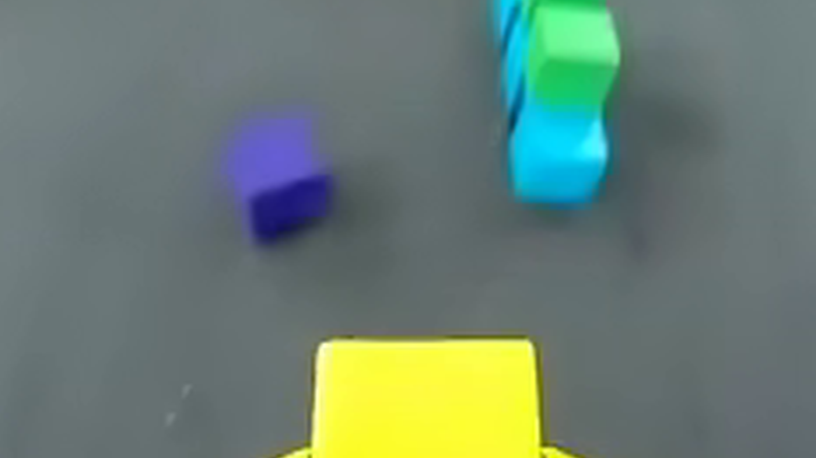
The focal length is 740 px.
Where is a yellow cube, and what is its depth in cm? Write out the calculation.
Position in the image: (425, 452)
Opposite edges: (309, 456), (544, 456)
Apparent size = 544 - 309 = 235 px
Physical size ≈ 3.0 cm
Depth = focal length * physical size / apparent size = 740 * 3.0 / 235 = 9.4 cm
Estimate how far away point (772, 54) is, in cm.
39.2
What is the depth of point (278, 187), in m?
0.253
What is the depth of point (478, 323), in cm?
26.7
